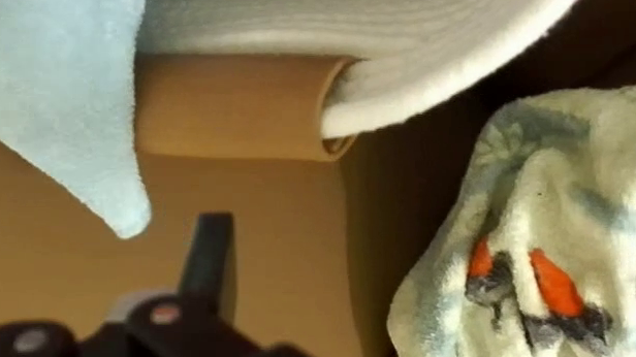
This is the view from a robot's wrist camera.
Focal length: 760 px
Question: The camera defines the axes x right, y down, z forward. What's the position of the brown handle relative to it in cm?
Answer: -2.0, -1.9, 22.9

